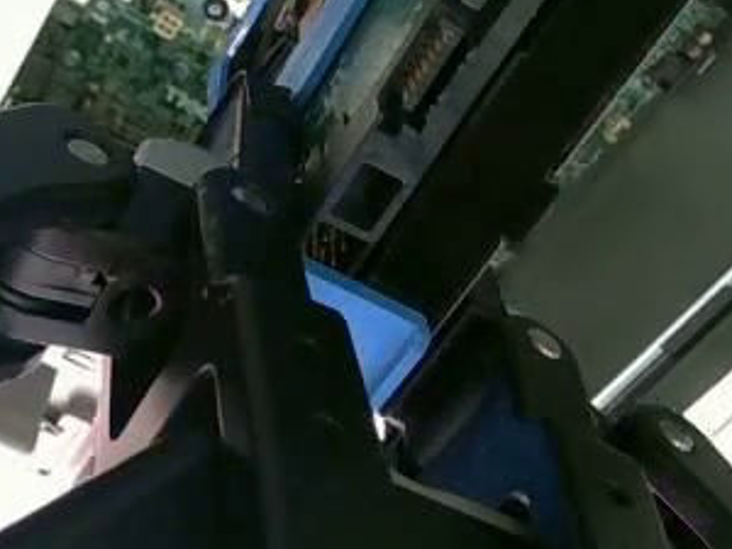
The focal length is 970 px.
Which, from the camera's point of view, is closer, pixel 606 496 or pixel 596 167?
pixel 606 496

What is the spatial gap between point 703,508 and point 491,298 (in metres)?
0.04

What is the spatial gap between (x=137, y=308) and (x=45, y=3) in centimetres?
19.9

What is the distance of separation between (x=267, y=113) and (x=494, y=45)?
0.139 ft

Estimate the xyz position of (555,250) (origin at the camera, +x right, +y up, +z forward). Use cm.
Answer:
(8.9, 1.2, 47.0)

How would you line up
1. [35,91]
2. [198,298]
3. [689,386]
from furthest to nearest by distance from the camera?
[35,91] > [689,386] > [198,298]

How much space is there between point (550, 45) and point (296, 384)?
2.06 inches

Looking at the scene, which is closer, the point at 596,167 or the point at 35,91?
the point at 35,91

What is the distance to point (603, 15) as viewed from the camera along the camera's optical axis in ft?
0.36

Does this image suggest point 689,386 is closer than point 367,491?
No

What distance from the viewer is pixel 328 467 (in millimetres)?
78

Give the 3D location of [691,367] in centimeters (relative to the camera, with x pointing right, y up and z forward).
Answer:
(11.3, -3.2, 34.9)

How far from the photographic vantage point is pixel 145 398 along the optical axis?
10.4 cm

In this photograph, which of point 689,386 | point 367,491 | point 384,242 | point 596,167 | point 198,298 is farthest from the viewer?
point 596,167

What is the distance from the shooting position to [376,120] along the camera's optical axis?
118mm

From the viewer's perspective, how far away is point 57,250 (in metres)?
0.10

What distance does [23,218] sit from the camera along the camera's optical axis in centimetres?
9.5

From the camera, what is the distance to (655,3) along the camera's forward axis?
0.11 meters

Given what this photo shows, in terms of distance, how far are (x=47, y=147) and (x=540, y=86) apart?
57mm

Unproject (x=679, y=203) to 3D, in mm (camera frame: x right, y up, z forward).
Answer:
(123, 28, 394)

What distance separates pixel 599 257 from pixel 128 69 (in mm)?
226

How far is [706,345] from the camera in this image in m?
0.34

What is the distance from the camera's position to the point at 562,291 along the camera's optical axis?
0.44 meters
